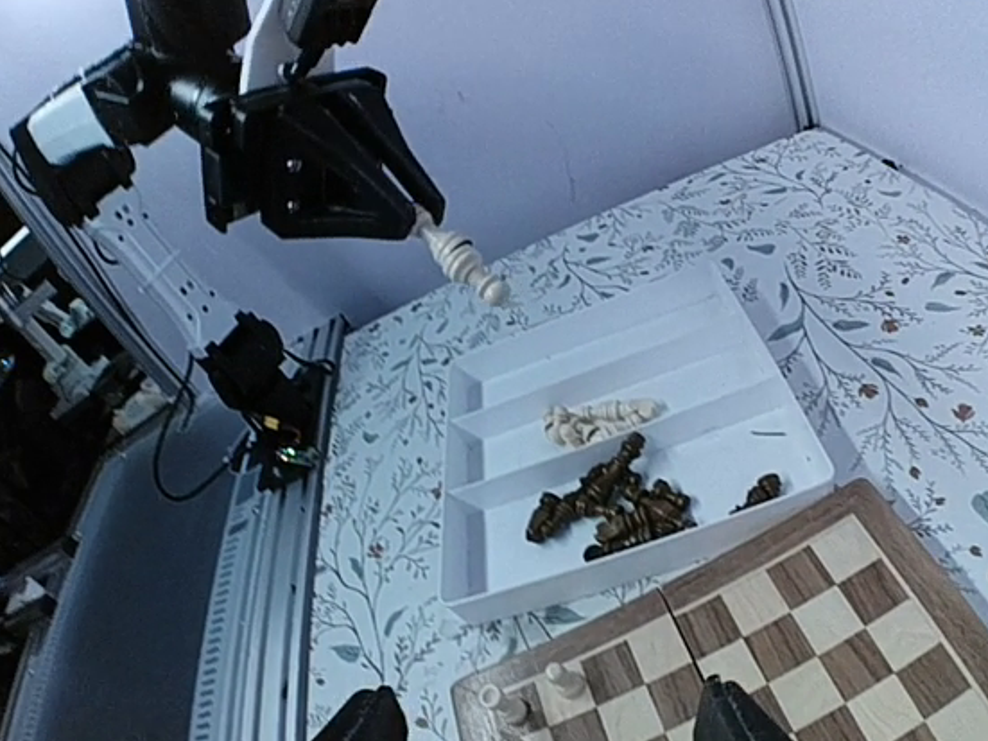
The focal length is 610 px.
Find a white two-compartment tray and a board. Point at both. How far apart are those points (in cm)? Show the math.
White two-compartment tray: pixel (675, 343), depth ≈ 48.4 cm
Board: pixel (831, 614), depth ≈ 28.7 cm
Offset in the image plane ≈ 16.7 cm
Depth offset = 48.4 - 28.7 = 19.7 cm
Total distance = √(offset in the image plane² + depth offset²) = √(16.7² + 19.7²) = 25.8 cm
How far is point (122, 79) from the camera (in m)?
0.267
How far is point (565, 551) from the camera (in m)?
0.416
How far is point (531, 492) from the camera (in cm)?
46.4
